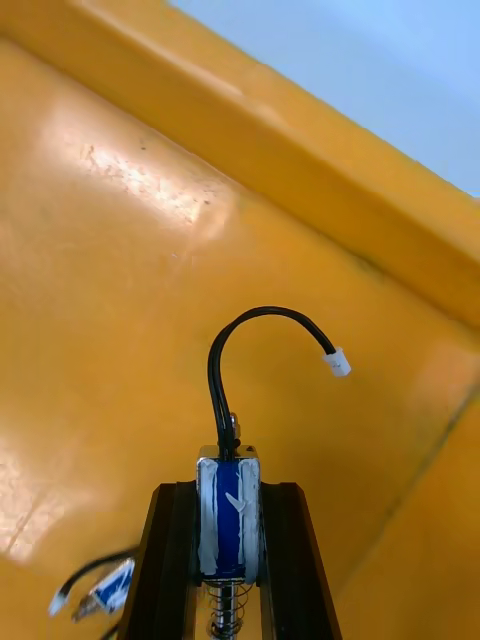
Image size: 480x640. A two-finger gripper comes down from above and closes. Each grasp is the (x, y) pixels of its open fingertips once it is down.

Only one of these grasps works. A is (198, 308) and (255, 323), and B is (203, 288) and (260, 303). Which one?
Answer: A

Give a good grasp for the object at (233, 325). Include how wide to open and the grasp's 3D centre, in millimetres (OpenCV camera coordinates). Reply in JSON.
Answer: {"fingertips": [[219, 299], [251, 353]], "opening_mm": 28, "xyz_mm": [2, 7, 173]}

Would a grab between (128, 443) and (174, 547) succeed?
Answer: No

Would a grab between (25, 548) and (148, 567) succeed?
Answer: Yes

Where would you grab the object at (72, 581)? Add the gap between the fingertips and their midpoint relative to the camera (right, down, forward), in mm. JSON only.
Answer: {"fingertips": [[69, 511], [102, 606]], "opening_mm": 51, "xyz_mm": [-69, 120, 187]}

